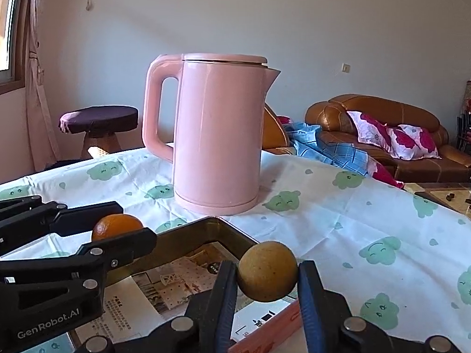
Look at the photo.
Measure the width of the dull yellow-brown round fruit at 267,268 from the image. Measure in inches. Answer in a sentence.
A grasp on the dull yellow-brown round fruit at 267,268 requires a jaw opening of about 0.9 inches.
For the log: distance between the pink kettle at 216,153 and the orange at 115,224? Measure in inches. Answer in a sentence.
The straight-line distance between the pink kettle at 216,153 and the orange at 115,224 is 9.3 inches.
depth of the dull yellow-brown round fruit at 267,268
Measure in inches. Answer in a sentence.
The dull yellow-brown round fruit at 267,268 lies at roughly 4.3 inches from the camera.
